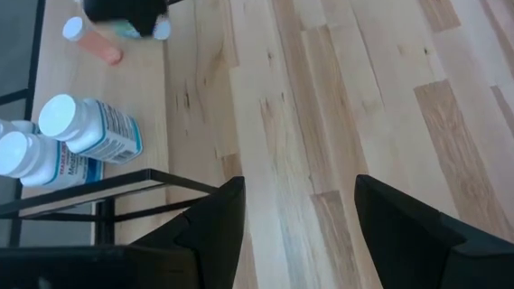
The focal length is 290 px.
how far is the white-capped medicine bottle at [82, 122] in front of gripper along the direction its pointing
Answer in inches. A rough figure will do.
6 inches.
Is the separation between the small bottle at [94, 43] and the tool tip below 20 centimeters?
Nope.
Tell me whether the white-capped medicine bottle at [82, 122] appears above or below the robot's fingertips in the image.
Above.
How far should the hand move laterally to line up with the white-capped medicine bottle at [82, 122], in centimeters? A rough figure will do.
18 centimeters left.
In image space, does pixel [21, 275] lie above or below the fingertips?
Below.
